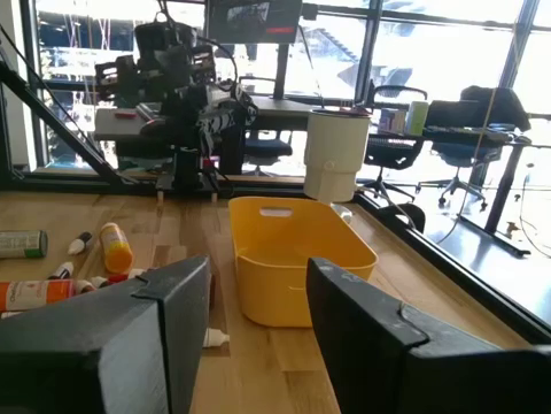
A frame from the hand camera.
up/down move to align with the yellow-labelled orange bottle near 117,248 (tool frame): Down: 0.15 m.
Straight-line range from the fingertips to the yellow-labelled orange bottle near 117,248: 0.38 m.
